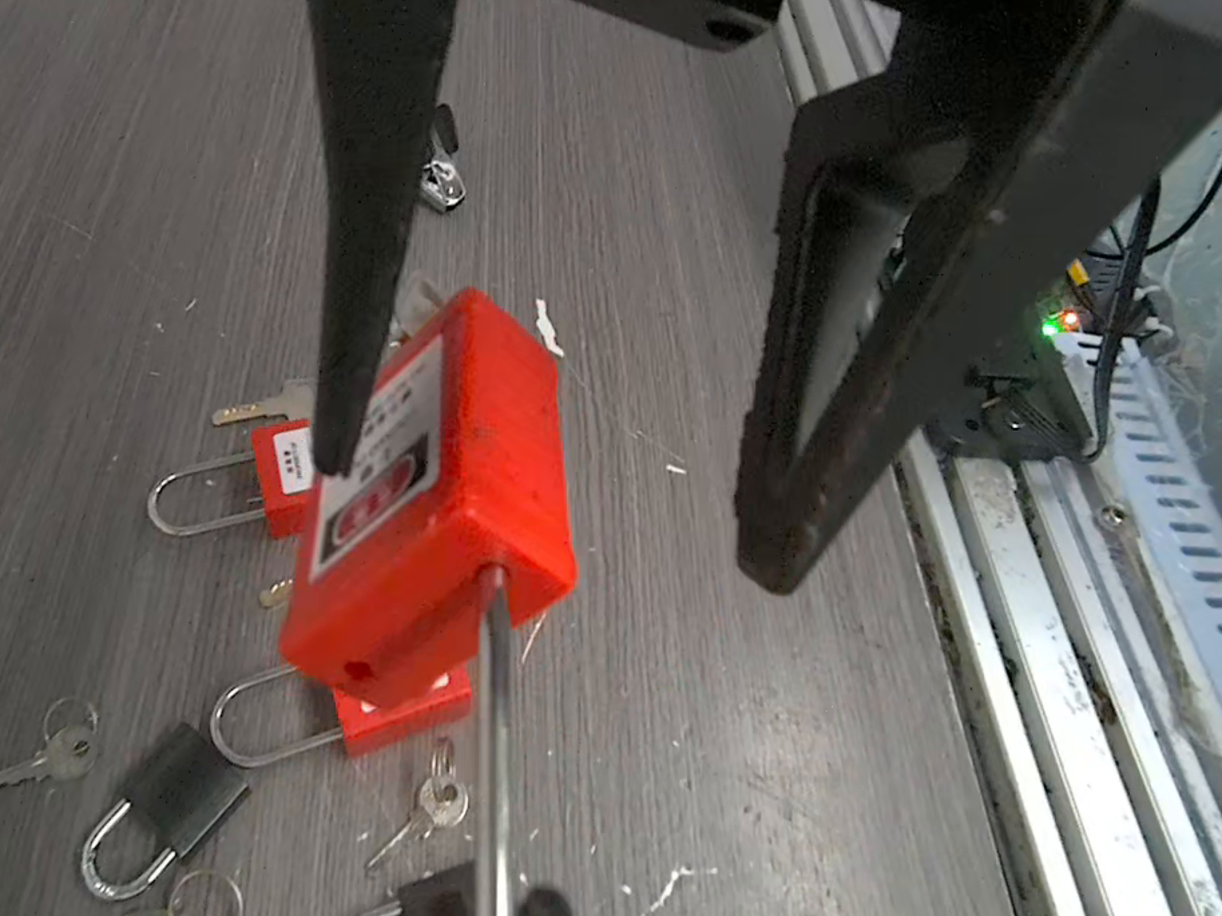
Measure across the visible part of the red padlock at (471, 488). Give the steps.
Actual span ≈ 5.3 cm
Edges: (354, 699), (548, 353)
Span in pixels = √((548 - 354)² + (699 - 353)²) = 397 px
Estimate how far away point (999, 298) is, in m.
0.101
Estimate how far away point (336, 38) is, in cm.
8.6
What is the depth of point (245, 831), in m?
0.294
